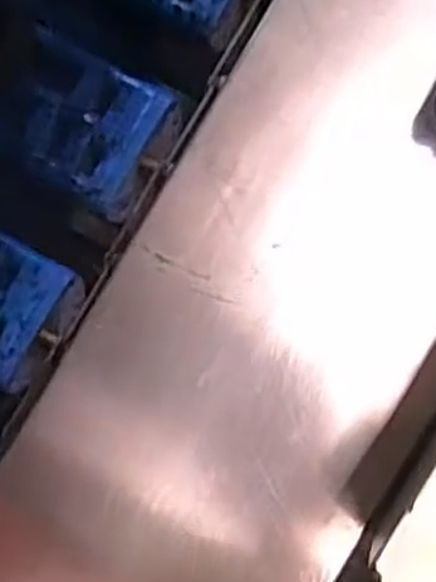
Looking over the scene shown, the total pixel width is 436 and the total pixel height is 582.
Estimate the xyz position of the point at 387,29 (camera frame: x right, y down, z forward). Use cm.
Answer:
(11.1, -16.6, 58.2)

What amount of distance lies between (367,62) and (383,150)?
5.8 centimetres

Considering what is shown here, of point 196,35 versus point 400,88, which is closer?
point 400,88

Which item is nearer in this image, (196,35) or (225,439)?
(225,439)

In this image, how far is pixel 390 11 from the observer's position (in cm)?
58.4

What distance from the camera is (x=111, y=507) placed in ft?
1.836

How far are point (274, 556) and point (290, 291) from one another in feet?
0.562

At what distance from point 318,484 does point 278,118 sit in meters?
0.239

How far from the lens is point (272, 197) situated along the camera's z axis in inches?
22.72

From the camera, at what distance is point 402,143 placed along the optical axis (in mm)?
570

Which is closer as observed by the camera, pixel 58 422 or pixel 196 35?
pixel 58 422

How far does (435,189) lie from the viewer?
562 millimetres

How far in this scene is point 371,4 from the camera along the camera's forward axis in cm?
58.7

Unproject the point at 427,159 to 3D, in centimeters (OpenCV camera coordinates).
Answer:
(13.5, -8.3, 56.5)

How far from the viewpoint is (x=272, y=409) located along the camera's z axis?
1.813ft

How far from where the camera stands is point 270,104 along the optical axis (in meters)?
0.586

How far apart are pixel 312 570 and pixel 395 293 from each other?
7.30 inches

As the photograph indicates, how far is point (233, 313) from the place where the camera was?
1.860 ft

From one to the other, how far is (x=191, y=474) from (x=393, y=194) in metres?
0.223

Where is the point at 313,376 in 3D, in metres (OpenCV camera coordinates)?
(0.061, 0.055, 0.551)

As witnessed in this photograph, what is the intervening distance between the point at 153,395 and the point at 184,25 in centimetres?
26.1
